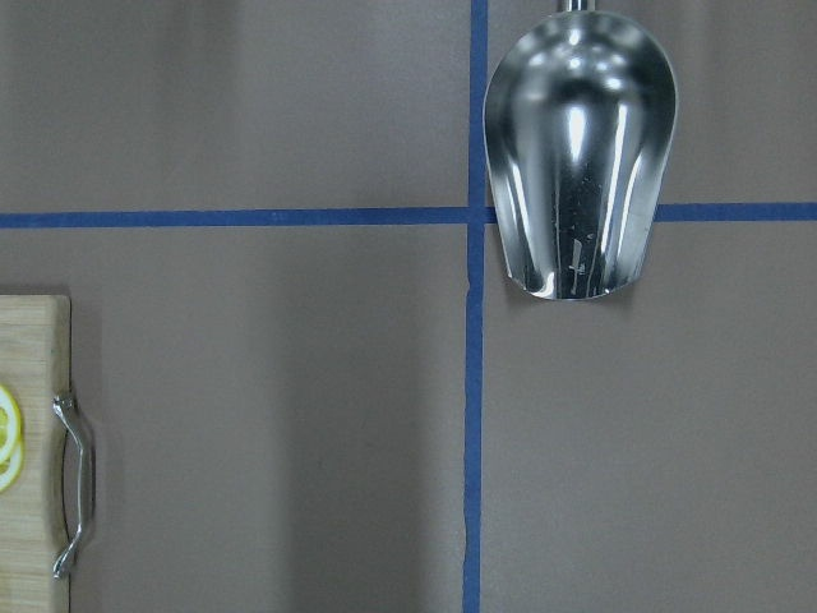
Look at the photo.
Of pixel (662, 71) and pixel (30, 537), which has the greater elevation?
Pixel (662, 71)

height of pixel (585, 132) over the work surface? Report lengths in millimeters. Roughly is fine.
About 41 mm

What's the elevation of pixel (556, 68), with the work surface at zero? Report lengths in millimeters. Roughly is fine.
About 44 mm

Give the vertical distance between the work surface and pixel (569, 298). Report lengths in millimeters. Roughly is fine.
About 18 mm

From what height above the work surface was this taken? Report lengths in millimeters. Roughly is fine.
About 350 mm

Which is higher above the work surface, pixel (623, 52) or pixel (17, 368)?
Pixel (623, 52)

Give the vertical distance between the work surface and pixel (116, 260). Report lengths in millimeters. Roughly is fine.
About 0 mm

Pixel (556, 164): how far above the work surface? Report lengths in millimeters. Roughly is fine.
About 36 mm

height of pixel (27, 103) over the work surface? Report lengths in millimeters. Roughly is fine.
About 0 mm

